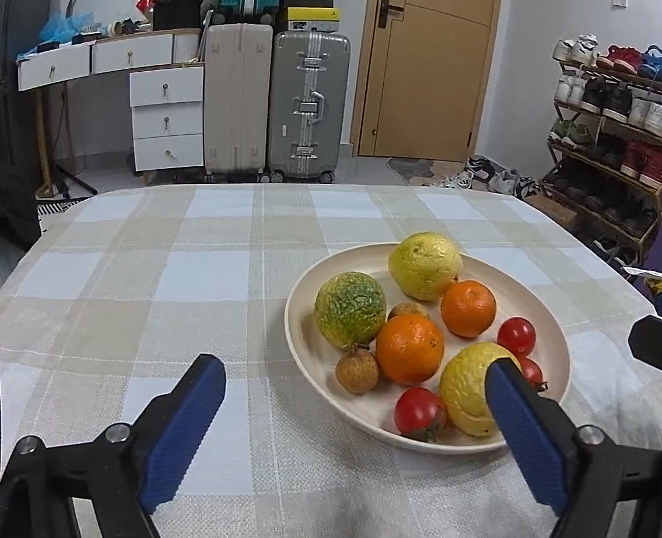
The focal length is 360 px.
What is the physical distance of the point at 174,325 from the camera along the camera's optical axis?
0.23 metres

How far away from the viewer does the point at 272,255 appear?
0.32m

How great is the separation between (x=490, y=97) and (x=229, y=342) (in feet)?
8.18

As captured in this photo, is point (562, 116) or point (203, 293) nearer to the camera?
point (203, 293)

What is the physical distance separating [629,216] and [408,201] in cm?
130.6

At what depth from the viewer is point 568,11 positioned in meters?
1.24

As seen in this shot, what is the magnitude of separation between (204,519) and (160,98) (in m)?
1.61

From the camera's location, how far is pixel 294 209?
0.41 m

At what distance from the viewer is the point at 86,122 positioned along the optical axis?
1580 millimetres

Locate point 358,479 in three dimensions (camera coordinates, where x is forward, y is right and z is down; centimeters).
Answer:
(15.7, 1.2, 10.5)

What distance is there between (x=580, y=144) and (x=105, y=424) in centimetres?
175.9

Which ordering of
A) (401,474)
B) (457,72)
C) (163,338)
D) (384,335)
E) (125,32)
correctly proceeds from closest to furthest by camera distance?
(401,474) < (384,335) < (163,338) < (125,32) < (457,72)

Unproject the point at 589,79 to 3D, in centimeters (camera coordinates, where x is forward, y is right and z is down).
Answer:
(107.2, 109.0, -80.7)

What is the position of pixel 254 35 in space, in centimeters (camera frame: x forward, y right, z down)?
(126.1, -34.2, -98.1)

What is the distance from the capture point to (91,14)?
122.8 centimetres

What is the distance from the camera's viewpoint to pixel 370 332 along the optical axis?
0.678 ft

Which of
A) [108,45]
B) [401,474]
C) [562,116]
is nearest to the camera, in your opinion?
[401,474]

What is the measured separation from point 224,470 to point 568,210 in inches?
65.48

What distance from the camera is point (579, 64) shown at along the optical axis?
3.632 feet

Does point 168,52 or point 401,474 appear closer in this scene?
point 401,474

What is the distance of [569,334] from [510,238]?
0.18 meters

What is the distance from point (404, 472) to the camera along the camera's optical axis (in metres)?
0.16

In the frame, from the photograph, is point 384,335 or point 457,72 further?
point 457,72
